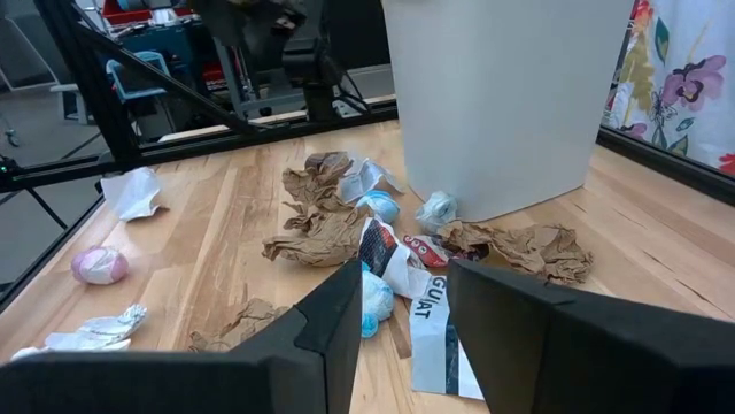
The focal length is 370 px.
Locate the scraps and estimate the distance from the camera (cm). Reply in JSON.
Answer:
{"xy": [379, 246], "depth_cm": 32.8}

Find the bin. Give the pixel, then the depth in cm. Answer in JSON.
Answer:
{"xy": [505, 105], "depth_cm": 32.8}

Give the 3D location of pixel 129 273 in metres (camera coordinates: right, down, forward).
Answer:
(-0.256, 0.068, 0.395)

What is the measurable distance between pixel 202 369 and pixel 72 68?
2.462 ft

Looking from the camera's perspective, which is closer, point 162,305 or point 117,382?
point 117,382

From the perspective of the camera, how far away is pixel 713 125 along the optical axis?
110.1 centimetres

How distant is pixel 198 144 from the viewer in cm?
69.0

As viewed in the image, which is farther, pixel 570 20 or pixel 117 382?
pixel 570 20

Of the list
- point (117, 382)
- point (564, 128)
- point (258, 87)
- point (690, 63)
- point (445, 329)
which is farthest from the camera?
point (258, 87)

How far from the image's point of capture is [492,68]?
12.01 inches

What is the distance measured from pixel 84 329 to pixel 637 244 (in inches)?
19.15

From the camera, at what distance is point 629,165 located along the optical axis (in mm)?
458

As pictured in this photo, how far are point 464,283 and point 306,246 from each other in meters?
0.283

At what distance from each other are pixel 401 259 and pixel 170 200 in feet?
1.284

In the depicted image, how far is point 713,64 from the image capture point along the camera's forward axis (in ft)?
3.515

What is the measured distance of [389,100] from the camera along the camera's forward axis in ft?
2.561

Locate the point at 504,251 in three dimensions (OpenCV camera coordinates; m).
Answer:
(0.113, 0.035, 0.309)

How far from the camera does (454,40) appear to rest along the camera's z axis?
0.297 m

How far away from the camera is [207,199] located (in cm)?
52.5
